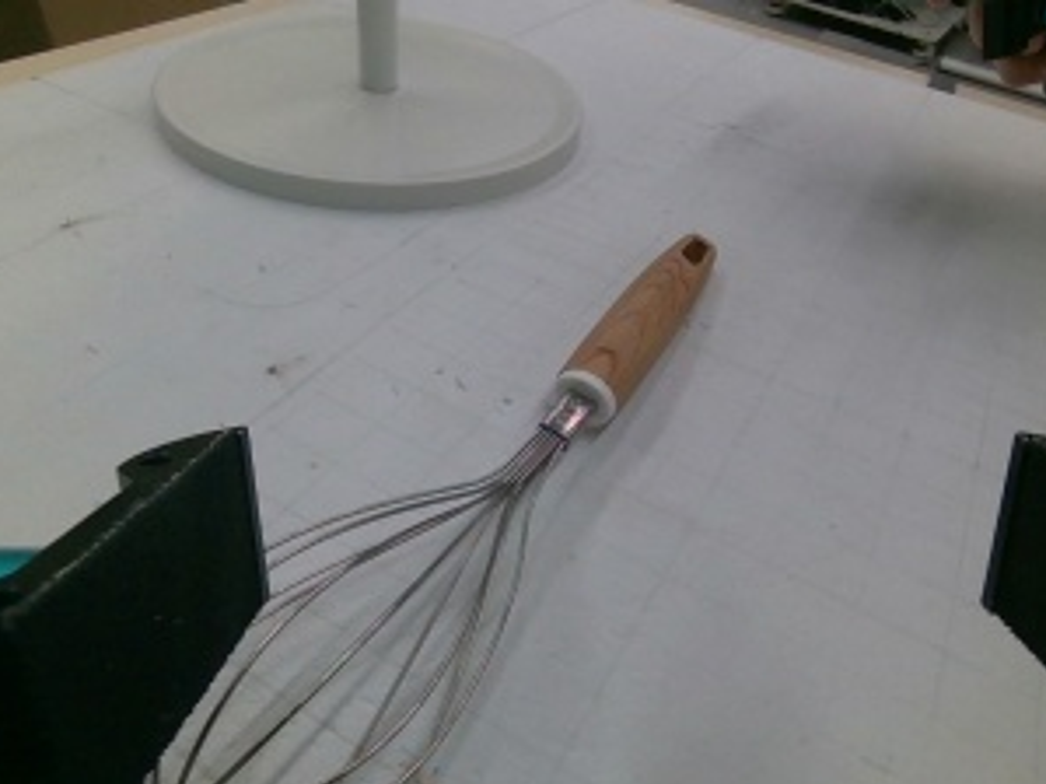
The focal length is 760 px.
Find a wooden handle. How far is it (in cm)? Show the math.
Pixel: (645, 327)
Edges: (614, 306), (666, 347)
Apparent span = sqrt((666 - 614)**2 + (347 - 306)**2) = 66 px
Real span ~ 2.2 cm
Depth = focal length * real span / apparent span = 760 * 2.2 / 66 = 25.3 cm
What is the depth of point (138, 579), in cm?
6.9
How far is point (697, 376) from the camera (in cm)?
26.5
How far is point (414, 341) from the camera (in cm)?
25.9
